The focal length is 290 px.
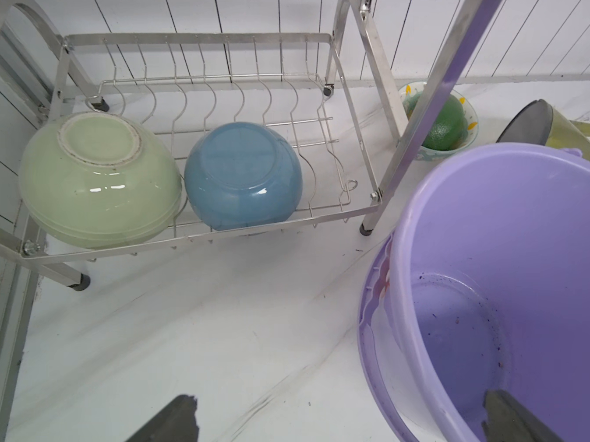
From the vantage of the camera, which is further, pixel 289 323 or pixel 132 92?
pixel 132 92

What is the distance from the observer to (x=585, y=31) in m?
0.457

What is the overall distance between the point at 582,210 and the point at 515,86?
0.396 m

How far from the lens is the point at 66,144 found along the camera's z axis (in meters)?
0.232

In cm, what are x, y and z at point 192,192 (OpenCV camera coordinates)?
(-8.8, -2.2, 27.8)

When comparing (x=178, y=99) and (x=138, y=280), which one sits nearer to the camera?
(x=138, y=280)

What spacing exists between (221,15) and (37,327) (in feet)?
1.246

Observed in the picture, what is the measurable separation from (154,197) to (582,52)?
727mm

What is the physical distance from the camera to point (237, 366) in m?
0.284

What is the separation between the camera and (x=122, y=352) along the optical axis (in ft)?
0.952

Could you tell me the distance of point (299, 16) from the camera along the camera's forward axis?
41.0 centimetres

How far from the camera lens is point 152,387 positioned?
0.277 metres

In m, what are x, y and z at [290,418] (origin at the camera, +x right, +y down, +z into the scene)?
(-0.003, 0.171, 0.265)

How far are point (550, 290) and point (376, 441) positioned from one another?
0.667ft

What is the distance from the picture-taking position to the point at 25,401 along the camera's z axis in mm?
273

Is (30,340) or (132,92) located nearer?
(30,340)

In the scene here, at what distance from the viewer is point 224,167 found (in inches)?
10.69

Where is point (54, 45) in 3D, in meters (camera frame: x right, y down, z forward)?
(-0.242, -0.166, 0.345)

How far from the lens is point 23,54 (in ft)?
1.341

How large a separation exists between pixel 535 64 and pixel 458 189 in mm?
502

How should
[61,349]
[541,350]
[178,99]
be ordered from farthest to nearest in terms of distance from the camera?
[178,99] → [61,349] → [541,350]

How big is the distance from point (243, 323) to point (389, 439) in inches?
6.84

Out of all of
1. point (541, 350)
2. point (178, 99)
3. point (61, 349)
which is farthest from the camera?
point (178, 99)
